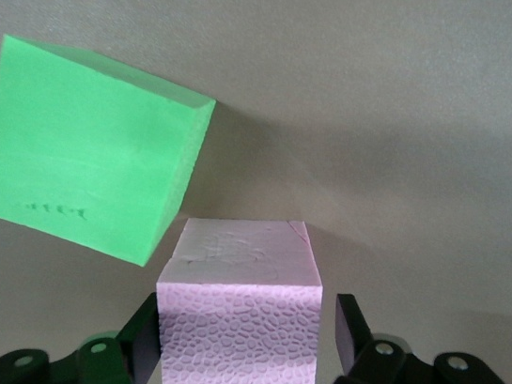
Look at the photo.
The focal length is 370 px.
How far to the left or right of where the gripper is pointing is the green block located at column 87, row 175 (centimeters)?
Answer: left: 5.1 cm
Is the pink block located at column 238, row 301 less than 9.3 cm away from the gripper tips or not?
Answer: yes
